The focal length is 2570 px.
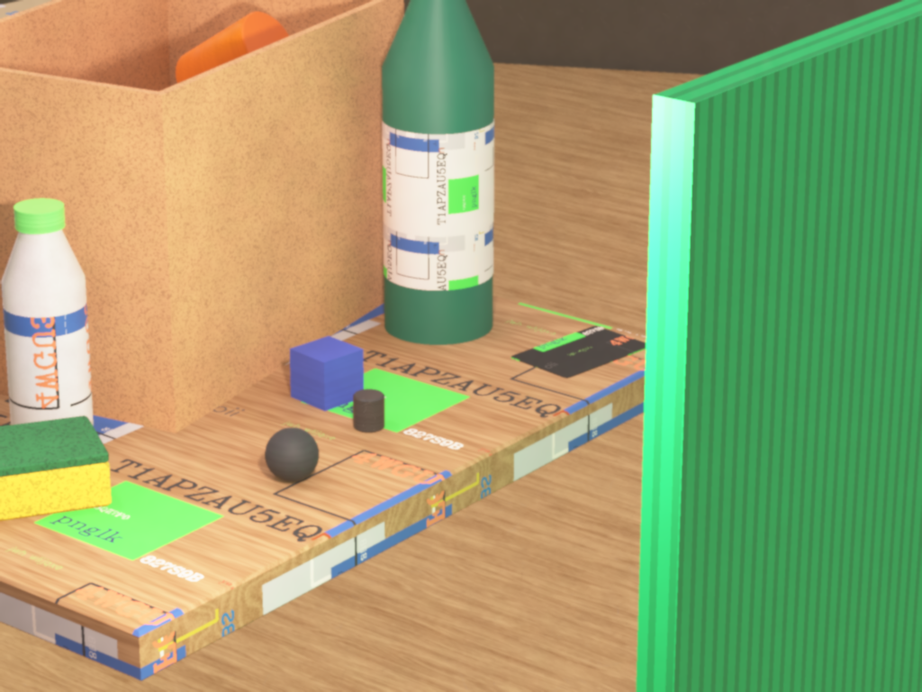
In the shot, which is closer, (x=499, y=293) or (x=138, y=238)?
(x=138, y=238)

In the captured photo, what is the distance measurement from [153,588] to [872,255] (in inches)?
18.19

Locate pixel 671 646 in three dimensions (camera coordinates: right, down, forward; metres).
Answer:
(0.092, 0.131, 1.126)

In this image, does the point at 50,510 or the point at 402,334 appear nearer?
the point at 50,510

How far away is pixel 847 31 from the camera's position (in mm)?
1145

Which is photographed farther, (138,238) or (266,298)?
(266,298)

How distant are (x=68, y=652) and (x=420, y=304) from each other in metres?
1.210

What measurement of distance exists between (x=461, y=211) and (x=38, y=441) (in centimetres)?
35.9

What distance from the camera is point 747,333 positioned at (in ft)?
3.650

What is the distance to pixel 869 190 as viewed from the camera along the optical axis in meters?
1.172

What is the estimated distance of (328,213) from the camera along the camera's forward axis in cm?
174.9

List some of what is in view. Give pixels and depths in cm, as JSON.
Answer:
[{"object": "block", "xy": [326, 372], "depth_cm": 164.8}, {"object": "cylinder", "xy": [368, 411], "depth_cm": 161.7}]

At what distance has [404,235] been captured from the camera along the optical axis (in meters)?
1.745

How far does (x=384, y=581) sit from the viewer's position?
3.002 metres

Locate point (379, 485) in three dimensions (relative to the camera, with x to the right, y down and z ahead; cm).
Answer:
(-4.9, 8.4, 154.9)

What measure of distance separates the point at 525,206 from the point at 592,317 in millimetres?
534

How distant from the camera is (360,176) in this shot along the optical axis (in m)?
1.781

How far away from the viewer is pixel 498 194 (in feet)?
14.348
